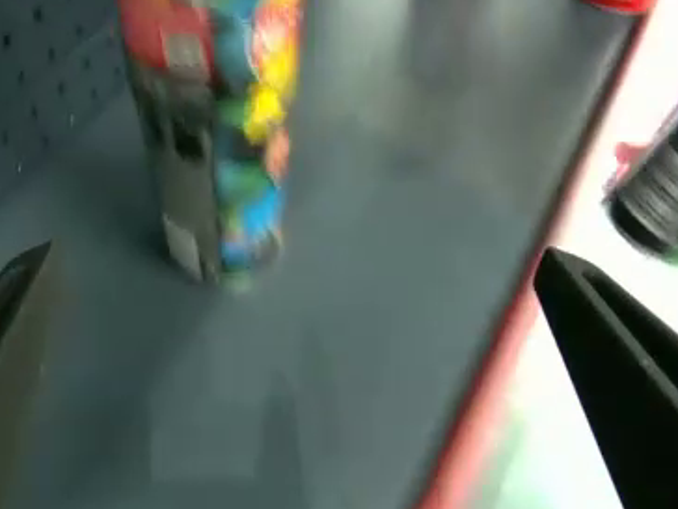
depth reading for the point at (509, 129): 440 millimetres
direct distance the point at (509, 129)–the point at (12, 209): 330 millimetres
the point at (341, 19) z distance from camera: 503 millimetres
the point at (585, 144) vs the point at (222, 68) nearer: the point at (222, 68)
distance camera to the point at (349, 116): 436 millimetres
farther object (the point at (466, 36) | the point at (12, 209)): the point at (466, 36)
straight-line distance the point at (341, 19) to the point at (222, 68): 306 millimetres
